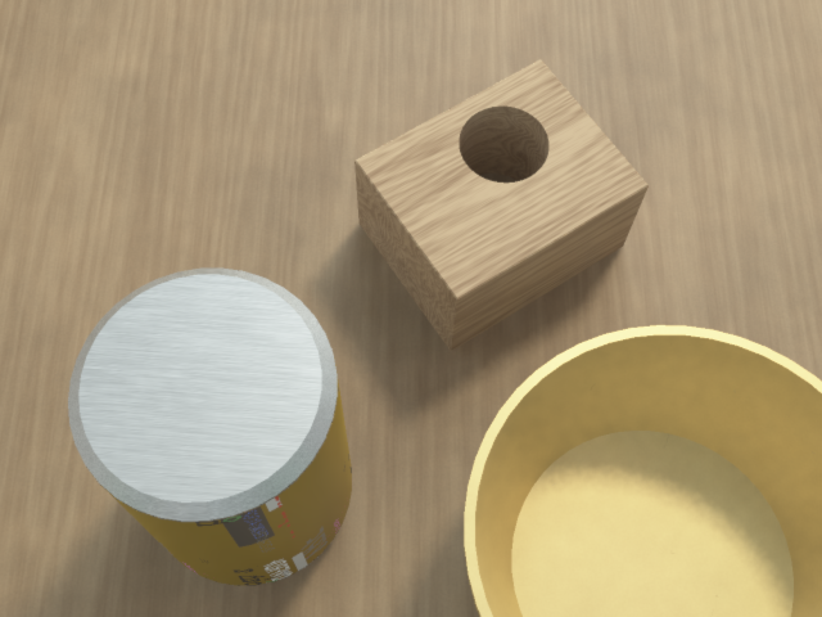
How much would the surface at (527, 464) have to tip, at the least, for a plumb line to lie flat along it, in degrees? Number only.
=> 26
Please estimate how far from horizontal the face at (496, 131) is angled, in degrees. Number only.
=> 90
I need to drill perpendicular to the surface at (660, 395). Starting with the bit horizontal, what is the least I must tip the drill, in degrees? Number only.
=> 23
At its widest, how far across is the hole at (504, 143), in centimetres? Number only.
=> 3.4
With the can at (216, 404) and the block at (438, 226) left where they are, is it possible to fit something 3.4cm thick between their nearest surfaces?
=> yes
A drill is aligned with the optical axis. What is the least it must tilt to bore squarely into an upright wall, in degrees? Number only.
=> 66
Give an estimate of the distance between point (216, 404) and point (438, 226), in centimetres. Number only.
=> 12.5
